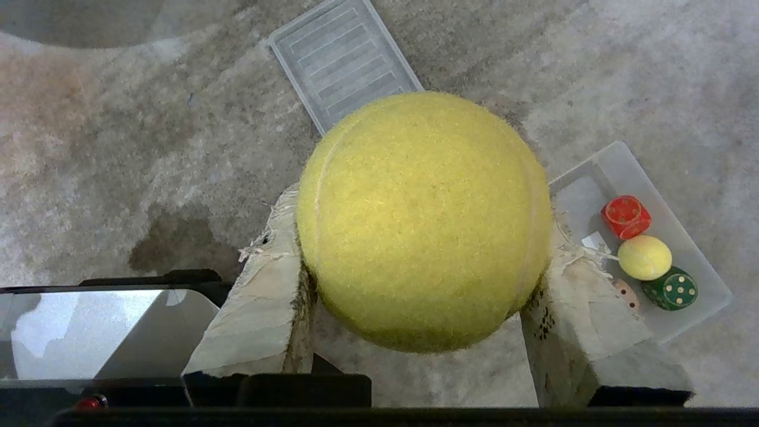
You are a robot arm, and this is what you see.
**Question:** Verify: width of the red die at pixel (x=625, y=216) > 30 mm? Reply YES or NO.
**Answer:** YES

